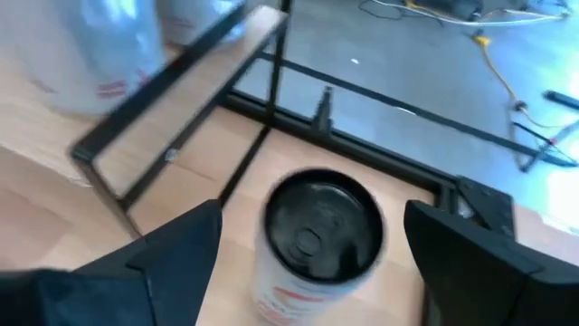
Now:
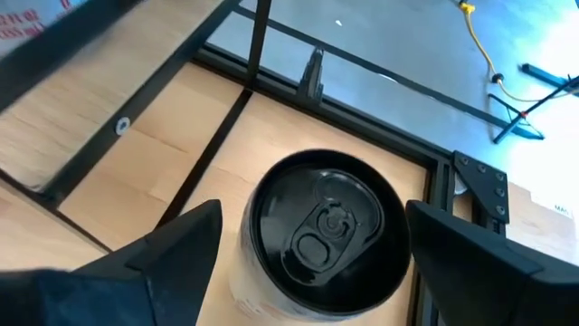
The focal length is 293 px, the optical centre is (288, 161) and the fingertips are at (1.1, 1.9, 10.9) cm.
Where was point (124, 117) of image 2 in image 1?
[172, 147]
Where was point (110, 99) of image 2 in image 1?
[163, 135]
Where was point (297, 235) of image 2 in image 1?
[297, 230]
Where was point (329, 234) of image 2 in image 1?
[321, 229]
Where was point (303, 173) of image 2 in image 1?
[303, 186]
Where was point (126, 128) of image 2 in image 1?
[172, 156]
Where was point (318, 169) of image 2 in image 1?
[315, 183]
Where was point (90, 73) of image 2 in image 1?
[151, 117]
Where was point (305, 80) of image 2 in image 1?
[317, 116]
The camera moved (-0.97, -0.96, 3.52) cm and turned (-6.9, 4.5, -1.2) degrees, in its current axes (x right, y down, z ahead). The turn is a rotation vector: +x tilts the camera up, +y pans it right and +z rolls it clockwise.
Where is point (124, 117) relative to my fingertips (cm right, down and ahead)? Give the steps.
Match in image 1: (172, 147)
Lens distortion: small
Without the rotation = (172, 147) rotated by (6.9, -4.5, 1.2) degrees = (143, 107)
Parallax in x = 143 - 124 = 19 px
Pixels from centre = 143 - 288 = -145 px
Depth = (focal length × move right - pixels from centre × move ahead) / parallax = (293 × (-0.97) - (-145) × 3.52) / 19 = (-284.21 - (-510.4)) / 19 = 226.19 / 19 = 11.9 cm
Right of the camera = (x - centre x) × depth / focal length = (124 - 288) × 11.9 / 293 = -6.7 cm
Down from the camera = (y - centre y) × depth / focal length = (117 - 161) × 11.9 / 293 = -1.8 cm
Offset = (right, down, depth) - fingertips = (-6.7, -1.8, 11.9) - (1.1, 1.9, 10.9) = (-7.8, -3.7, 1.0) cm
Between the fingers? no
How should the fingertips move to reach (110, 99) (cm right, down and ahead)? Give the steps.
Match in image 1: (163, 135)
Lens distortion: small
Without the rotation = (163, 135) rotated by (6.9, -4.5, 1.2) degrees = (133, 94)
Parallax in x = 133 - 110 = 23 px
Pixels from centre = 133 - 288 = -155 px
Depth = (focal length × move right - pixels from centre × move ahead) / parallax = (293 × (-0.97) - (-155) × 3.52) / 23 = (-284.21 - (-545.6)) / 23 = 261.39 / 23 = 11.4 cm
Right of the camera = (x - centre x) × depth / focal length = (110 - 288) × 11.4 / 293 = -6.9 cm
Down from the camera = (y - centre y) × depth / focal length = (99 - 161) × 11.4 / 293 = -2.4 cm
Offset = (right, down, depth) - fingertips = (-6.9, -2.4, 11.4) - (1.1, 1.9, 10.9) = (-8.0, -4.3, 0.5) cm
Between the fingers? no
